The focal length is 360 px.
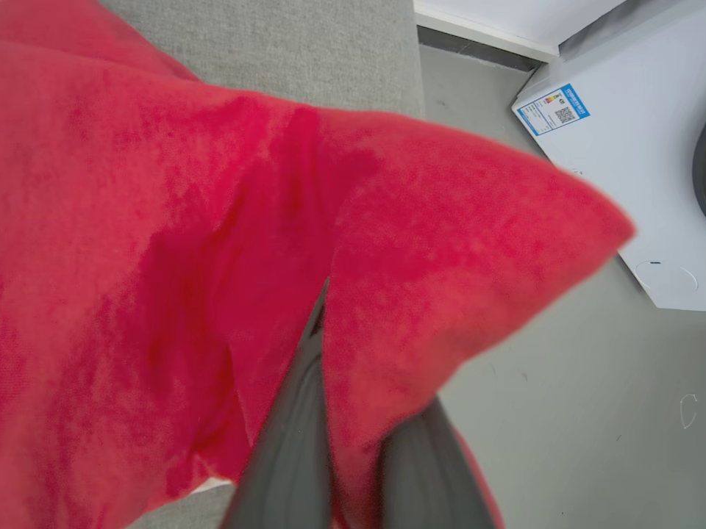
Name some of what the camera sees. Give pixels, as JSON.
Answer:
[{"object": "grey floor", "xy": [579, 412]}, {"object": "garment", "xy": [137, 258]}, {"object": "white washing machine", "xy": [653, 184]}]

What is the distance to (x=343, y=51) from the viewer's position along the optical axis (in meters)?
0.187

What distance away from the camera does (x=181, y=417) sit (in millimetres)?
121

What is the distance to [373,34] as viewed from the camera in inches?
7.87

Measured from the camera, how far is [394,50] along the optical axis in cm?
21.3

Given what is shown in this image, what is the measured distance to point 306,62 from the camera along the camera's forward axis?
173mm

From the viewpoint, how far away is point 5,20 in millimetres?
105
